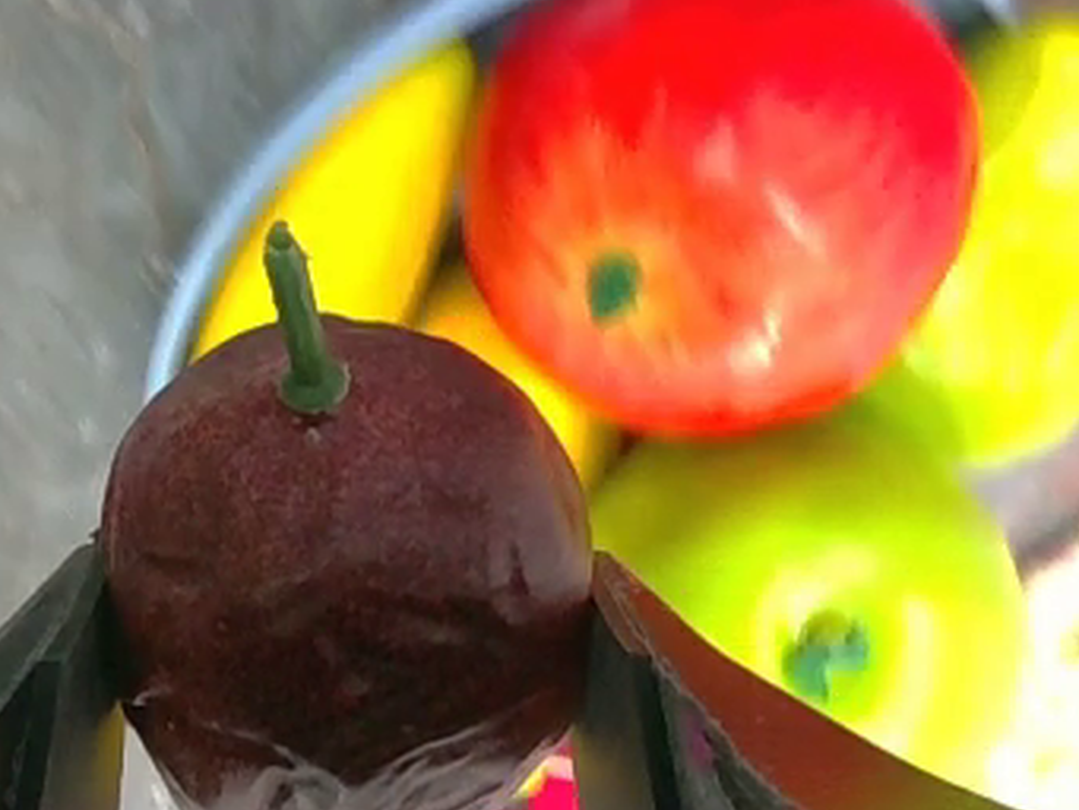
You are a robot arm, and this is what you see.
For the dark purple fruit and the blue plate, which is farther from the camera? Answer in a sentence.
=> In this photo, of the dark purple fruit and the blue plate, the more distant one is the blue plate.
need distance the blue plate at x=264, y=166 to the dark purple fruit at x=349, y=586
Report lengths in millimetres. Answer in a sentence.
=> The segment joining the blue plate and the dark purple fruit has a length of 102 millimetres.
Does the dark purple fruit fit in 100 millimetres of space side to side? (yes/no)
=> yes
